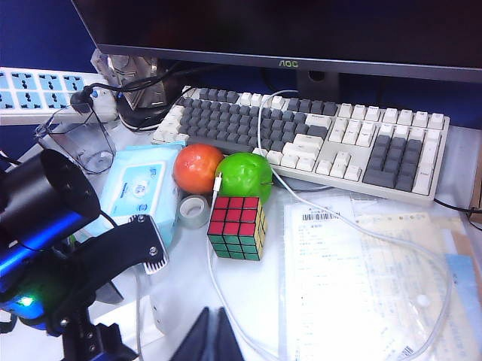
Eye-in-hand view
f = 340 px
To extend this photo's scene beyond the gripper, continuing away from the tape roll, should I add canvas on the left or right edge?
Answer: right
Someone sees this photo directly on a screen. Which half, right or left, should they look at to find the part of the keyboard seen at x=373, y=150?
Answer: right
